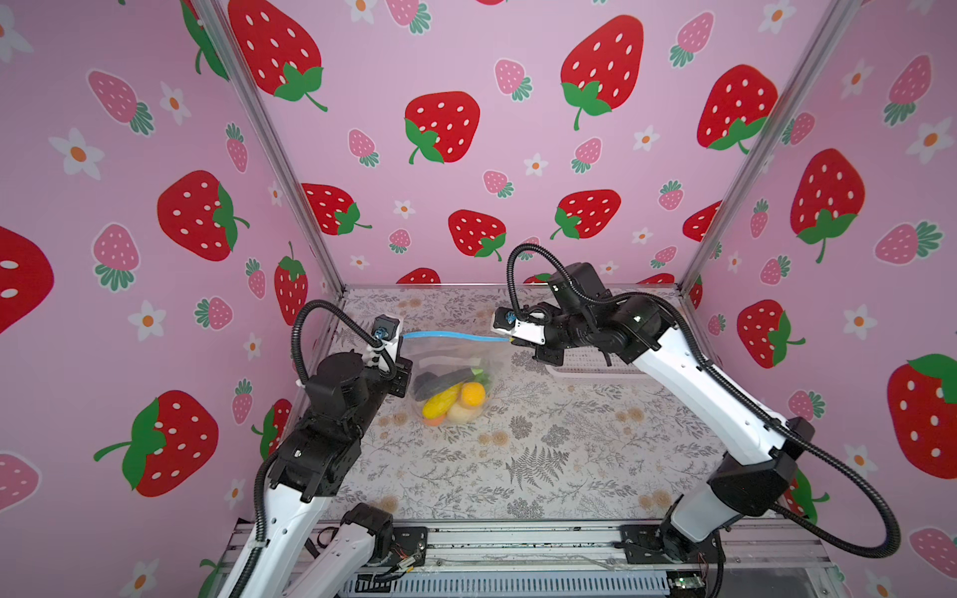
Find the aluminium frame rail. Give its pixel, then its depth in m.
(463, 561), 0.743 m
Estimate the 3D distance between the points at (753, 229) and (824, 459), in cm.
75.8
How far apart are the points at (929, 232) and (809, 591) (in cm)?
68.9
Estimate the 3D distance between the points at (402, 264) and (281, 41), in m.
0.615
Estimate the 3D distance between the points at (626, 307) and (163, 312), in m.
0.746
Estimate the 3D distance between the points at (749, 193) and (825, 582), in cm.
89.5
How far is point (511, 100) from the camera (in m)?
0.836
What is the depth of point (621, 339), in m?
0.464
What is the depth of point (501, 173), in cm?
97.3
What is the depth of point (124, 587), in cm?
55.0
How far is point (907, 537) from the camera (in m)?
0.599
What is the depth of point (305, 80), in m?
0.800
